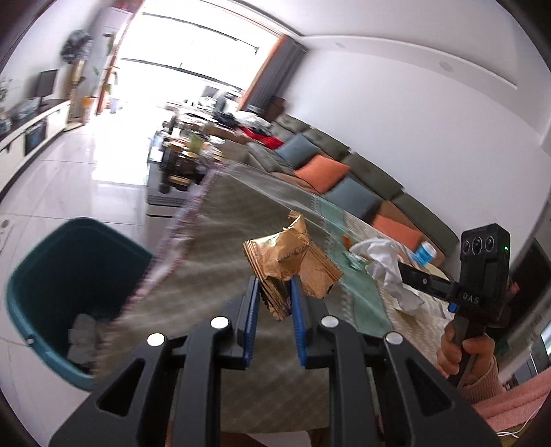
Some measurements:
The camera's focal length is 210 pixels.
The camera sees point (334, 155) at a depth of 83.5 inches.
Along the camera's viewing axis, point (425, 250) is 22.3 inches out.
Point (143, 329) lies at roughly 4.6 inches from the camera.
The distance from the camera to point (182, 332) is 5.1 inches.
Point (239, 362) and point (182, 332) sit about 3.7 inches from each other.
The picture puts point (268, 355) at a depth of 5.3 inches.
